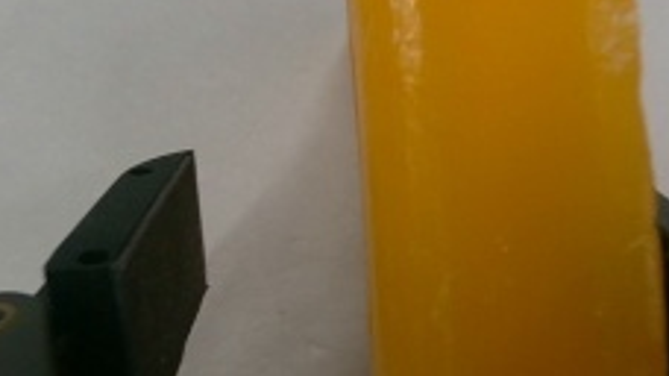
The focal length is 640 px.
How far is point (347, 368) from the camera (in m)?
0.131
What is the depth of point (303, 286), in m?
0.133
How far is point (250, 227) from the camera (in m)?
0.133
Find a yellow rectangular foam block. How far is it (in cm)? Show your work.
Pixel: (512, 198)
Edge pixels: (372, 224), (653, 207)
Size in pixels = √((653 − 372)² + (224 − 207)²) = 282 px
Actual size ≈ 2.9 cm
Distance = focal length × actual size / size in pixels = 640 × 2.9 / 282 = 6.6 cm
